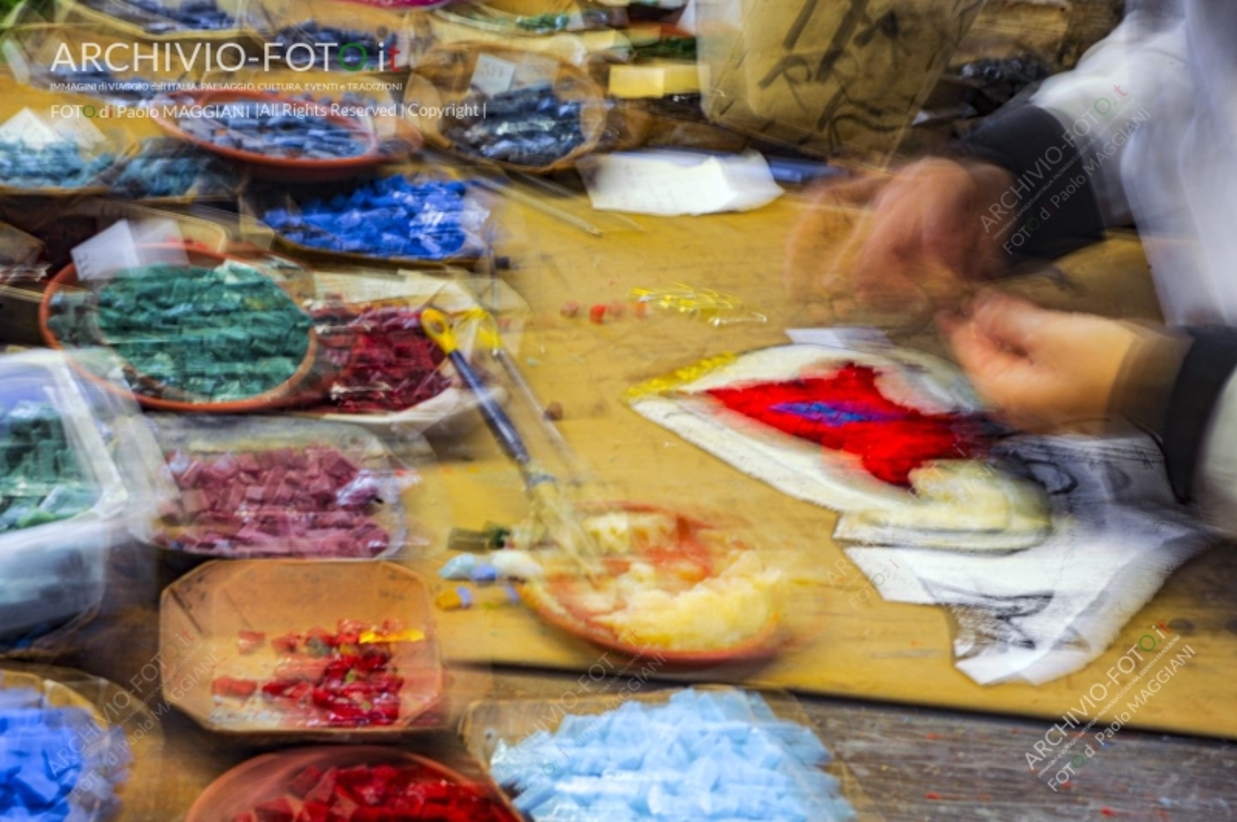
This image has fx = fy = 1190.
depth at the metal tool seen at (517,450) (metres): 0.66
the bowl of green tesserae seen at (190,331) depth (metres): 0.70
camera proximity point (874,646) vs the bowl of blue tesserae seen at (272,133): point (874,646)
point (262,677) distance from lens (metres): 0.55
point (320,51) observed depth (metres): 0.98
